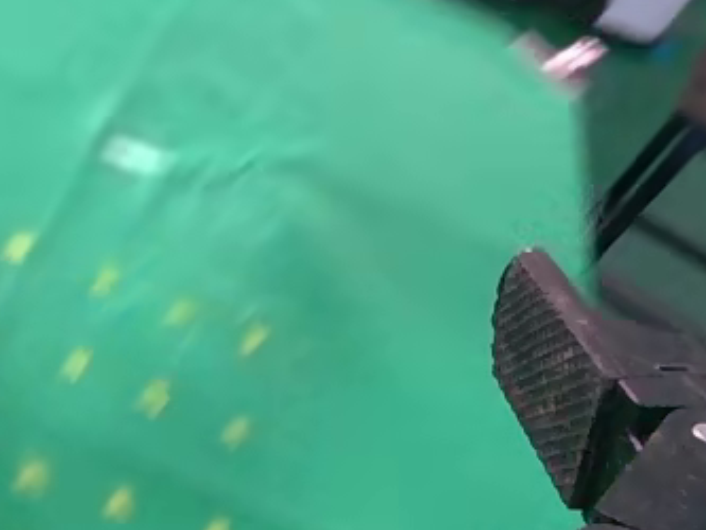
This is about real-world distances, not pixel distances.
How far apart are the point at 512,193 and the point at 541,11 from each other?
5.910 feet

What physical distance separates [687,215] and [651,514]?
195.1 centimetres

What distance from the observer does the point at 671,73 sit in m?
2.418

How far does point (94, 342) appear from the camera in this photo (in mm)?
471

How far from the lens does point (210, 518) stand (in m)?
0.434

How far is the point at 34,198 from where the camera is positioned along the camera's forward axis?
517 millimetres

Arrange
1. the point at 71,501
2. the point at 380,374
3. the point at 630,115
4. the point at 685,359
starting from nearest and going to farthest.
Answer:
1. the point at 685,359
2. the point at 71,501
3. the point at 380,374
4. the point at 630,115

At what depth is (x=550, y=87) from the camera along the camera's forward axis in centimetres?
79.2

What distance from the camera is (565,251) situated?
0.663 metres

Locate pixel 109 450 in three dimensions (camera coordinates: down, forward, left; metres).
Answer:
(0.090, 0.435, 0.117)

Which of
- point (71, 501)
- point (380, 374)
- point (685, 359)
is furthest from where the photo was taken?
point (380, 374)

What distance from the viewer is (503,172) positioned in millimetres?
695

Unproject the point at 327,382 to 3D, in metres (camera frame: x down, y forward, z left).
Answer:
(0.064, 0.512, 0.016)

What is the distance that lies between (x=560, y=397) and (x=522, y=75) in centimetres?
67.8

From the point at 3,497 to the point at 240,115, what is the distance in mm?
323

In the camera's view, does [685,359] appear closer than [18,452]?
Yes

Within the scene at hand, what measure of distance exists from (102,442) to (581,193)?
0.417m

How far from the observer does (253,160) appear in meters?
0.607

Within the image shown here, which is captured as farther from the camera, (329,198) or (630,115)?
(630,115)

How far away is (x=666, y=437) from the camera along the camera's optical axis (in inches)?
4.48

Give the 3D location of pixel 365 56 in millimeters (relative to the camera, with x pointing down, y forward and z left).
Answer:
(-162, 730, -7)

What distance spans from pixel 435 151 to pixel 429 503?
281 mm

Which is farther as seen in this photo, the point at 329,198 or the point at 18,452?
the point at 329,198
